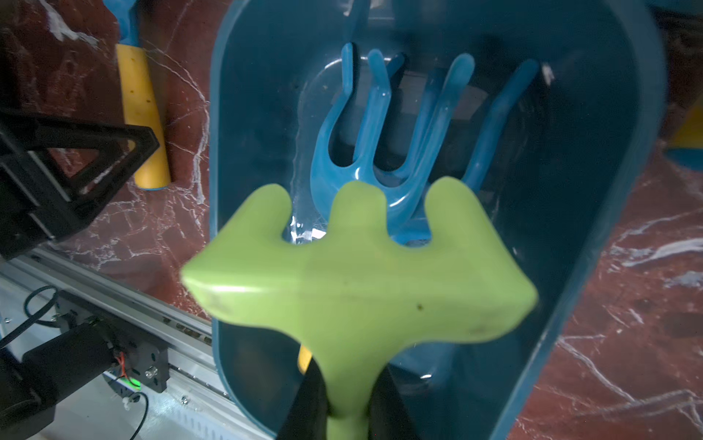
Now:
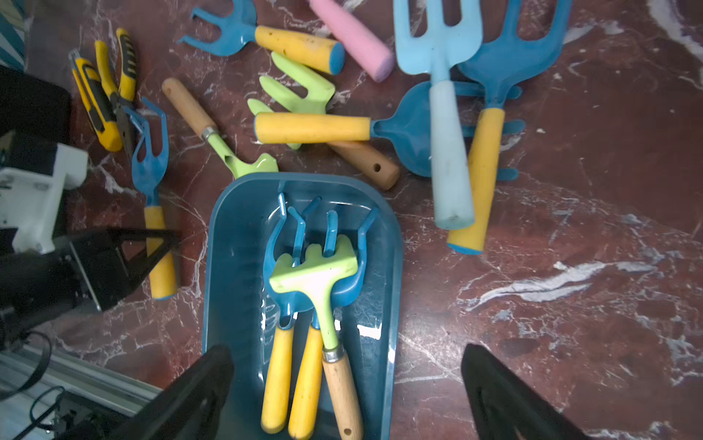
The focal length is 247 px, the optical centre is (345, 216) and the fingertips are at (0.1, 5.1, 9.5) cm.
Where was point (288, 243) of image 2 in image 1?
[347, 137]
